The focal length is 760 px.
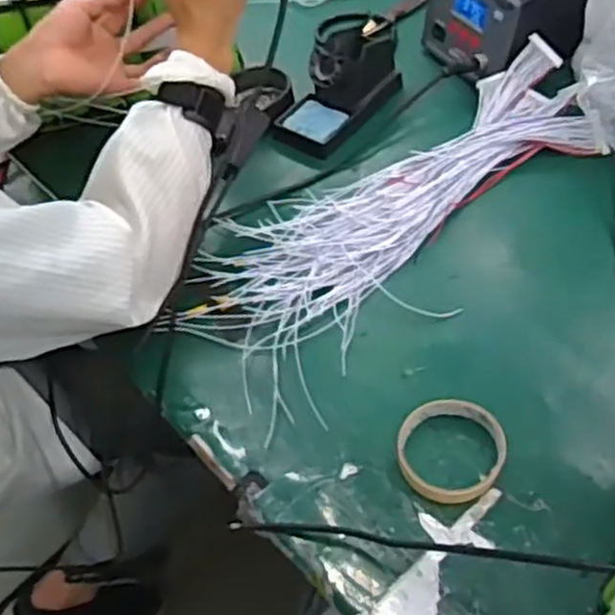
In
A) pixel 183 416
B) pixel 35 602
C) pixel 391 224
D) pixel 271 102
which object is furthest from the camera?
pixel 35 602

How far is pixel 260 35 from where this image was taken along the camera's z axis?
98.5cm

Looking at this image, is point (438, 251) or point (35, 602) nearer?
point (438, 251)

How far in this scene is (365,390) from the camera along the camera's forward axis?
0.63 meters

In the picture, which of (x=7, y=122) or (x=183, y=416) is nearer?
(x=183, y=416)

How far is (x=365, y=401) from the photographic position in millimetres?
624

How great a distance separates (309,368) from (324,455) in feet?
0.27

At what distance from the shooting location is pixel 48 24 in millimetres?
700

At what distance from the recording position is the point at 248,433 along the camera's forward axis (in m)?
0.62

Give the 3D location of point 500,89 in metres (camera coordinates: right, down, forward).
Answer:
(0.203, -0.227, 0.789)

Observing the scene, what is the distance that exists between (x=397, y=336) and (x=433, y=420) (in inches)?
3.41

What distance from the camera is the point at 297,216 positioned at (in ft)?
2.37

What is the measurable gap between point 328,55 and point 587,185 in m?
0.30

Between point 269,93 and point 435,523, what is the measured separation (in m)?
0.50

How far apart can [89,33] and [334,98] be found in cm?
24.1

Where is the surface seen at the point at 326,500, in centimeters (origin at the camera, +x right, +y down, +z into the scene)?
(1.5, 14.8, 57.6)

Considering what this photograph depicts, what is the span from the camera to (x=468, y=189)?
73.8 centimetres

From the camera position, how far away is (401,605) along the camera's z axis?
1.728 ft

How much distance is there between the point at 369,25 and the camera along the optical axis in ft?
3.04

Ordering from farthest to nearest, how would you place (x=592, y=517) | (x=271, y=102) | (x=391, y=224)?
(x=271, y=102) > (x=391, y=224) > (x=592, y=517)

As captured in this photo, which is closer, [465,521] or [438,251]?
[465,521]

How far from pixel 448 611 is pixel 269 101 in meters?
0.56

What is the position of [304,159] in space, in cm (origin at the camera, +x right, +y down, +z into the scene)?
(-0.1, -15.2, 79.4)
